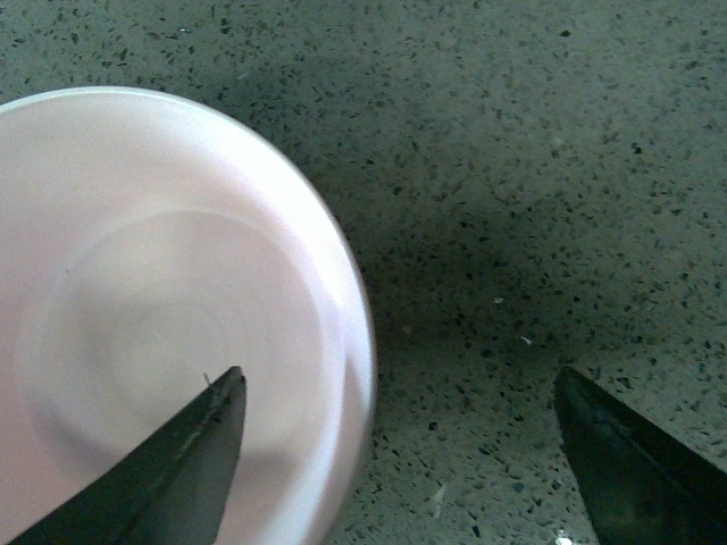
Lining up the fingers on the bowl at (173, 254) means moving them six centimetres to the left and one centimetre up.
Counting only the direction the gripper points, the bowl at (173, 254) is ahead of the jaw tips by four centimetres.
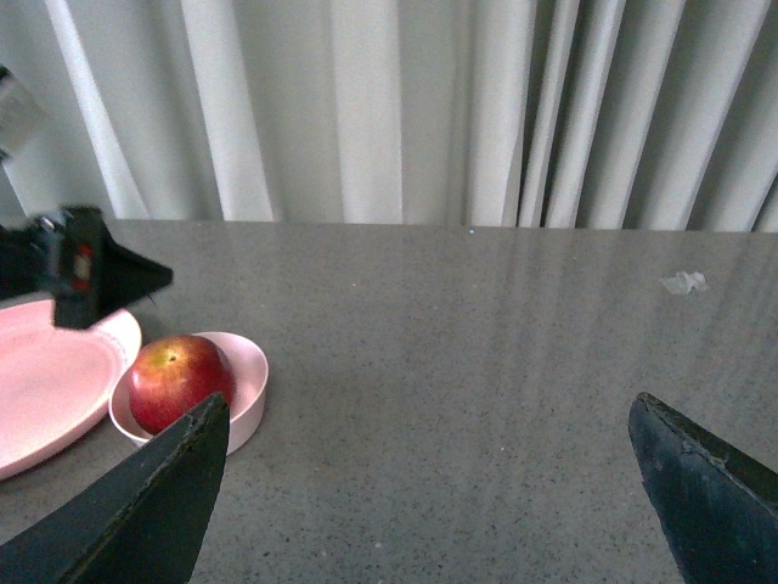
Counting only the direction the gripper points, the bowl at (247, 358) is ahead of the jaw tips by twenty-six centimetres.
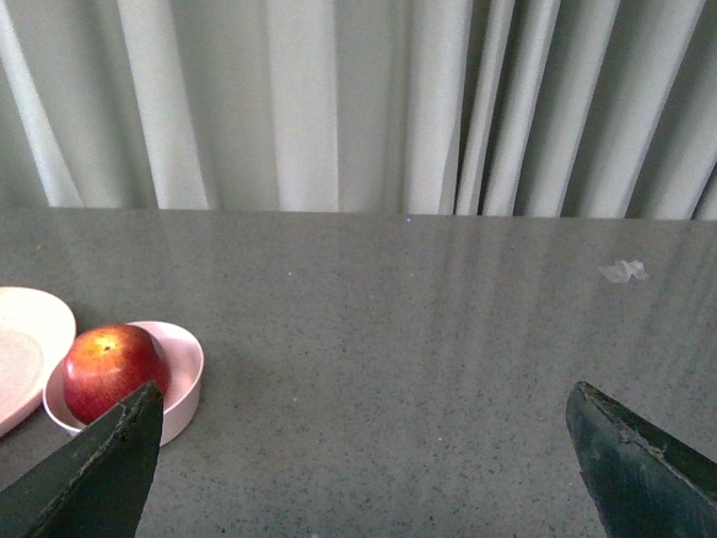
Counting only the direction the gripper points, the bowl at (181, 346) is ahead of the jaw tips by twenty-seven centimetres.
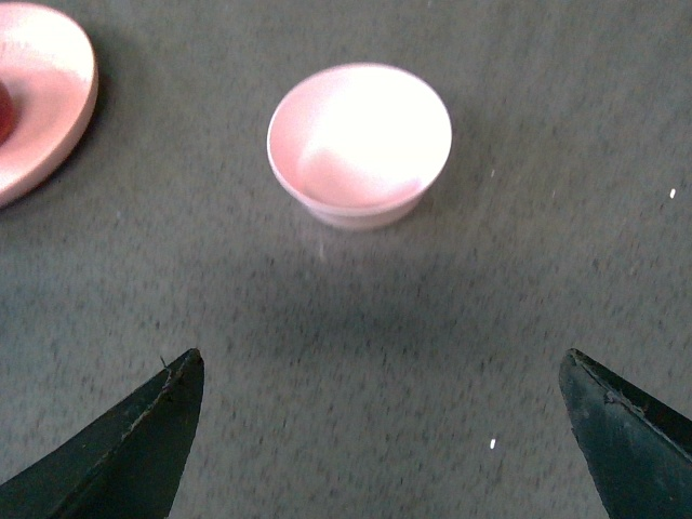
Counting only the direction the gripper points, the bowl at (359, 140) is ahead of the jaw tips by twenty-six centimetres.
